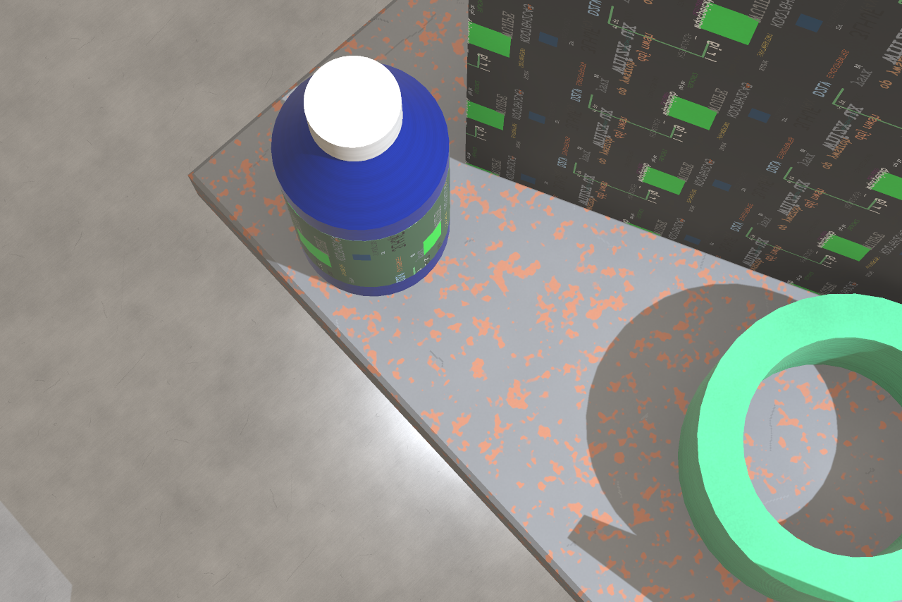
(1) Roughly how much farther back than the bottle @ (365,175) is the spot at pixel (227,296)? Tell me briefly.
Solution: Roughly 78.2 centimetres farther from the camera.
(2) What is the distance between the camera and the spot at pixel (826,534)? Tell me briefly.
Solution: Roughly 57.4 centimetres.
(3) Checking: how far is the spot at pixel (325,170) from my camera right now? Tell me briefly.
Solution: Maybe 49.4 centimetres.
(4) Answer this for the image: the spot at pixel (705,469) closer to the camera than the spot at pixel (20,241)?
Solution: yep
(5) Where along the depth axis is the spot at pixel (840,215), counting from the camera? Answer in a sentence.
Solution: It's roughly 51.0 centimetres from the lens.
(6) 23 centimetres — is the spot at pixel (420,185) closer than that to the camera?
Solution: nope
